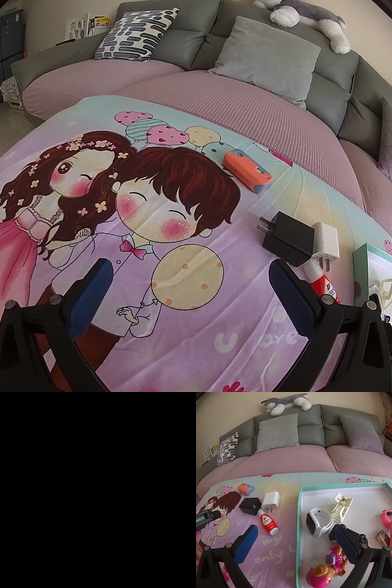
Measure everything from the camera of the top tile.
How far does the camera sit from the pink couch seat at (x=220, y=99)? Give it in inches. It's 17.0 in away.
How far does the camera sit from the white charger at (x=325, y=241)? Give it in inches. It's 7.0 in away.
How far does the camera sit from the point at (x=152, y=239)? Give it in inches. It's 6.7 in away.
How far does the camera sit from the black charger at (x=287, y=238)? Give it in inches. It's 6.6 in away.
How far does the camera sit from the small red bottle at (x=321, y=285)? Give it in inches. It's 5.9 in away.
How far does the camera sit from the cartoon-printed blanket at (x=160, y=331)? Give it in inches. It's 4.6 in away.
